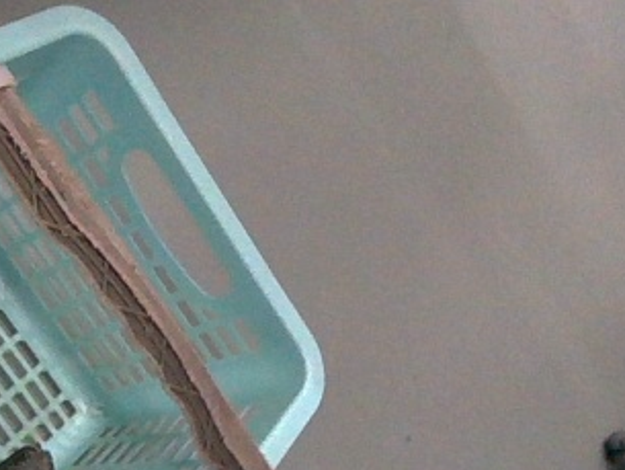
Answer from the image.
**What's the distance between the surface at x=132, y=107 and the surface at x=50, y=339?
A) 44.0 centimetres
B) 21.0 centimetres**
B)

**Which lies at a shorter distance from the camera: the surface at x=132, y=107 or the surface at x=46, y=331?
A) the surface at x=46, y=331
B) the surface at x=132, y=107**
B)

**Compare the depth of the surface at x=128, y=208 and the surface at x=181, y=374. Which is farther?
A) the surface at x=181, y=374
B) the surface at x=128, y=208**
B)

